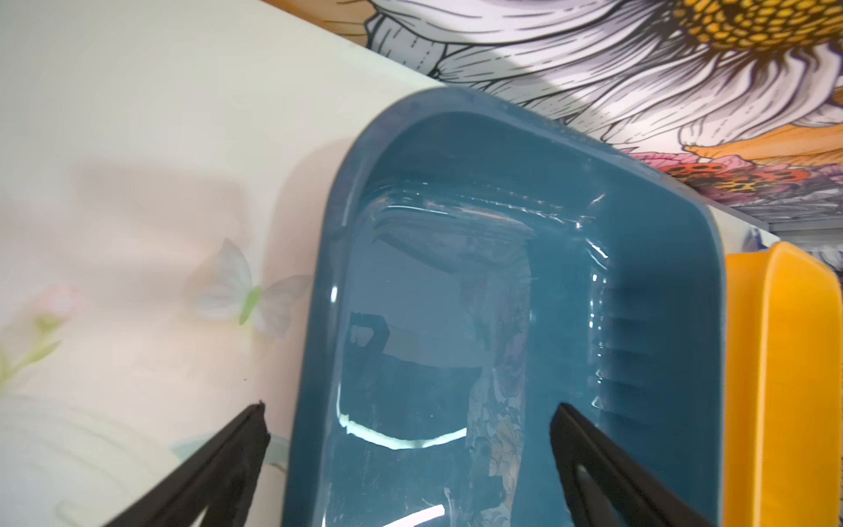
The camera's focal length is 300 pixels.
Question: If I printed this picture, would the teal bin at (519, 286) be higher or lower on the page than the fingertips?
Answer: higher

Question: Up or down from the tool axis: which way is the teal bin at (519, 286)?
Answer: down

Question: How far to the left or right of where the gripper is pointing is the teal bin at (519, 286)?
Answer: 2.9 inches to the right

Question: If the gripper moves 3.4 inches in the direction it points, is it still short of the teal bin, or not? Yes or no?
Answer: yes

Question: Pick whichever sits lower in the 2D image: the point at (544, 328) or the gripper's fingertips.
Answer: the gripper's fingertips

